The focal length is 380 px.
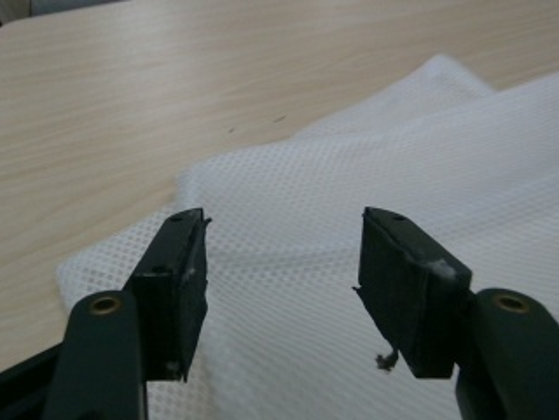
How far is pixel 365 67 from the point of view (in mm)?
306

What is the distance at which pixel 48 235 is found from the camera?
7.86 inches

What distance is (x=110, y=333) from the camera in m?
0.059

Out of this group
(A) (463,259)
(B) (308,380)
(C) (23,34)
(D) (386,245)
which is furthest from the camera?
(C) (23,34)

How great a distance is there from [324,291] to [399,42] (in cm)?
24.5

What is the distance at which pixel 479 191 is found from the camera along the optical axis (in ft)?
0.767

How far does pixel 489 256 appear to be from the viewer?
20.7cm

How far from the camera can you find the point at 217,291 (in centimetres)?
18.7

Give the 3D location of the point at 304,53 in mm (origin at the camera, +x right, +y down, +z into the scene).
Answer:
(20, -129, 315)

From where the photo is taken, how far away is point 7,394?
57 millimetres

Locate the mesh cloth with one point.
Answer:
(451, 158)

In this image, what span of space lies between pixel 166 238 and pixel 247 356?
4.14 inches

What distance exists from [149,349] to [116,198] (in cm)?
16.5

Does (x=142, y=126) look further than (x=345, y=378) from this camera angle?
Yes

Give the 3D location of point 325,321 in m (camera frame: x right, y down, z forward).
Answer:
(0.022, 0.053, 0.181)

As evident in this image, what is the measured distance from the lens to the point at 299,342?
0.174 metres

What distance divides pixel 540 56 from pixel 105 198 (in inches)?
14.16

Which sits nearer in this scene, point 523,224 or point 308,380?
point 308,380
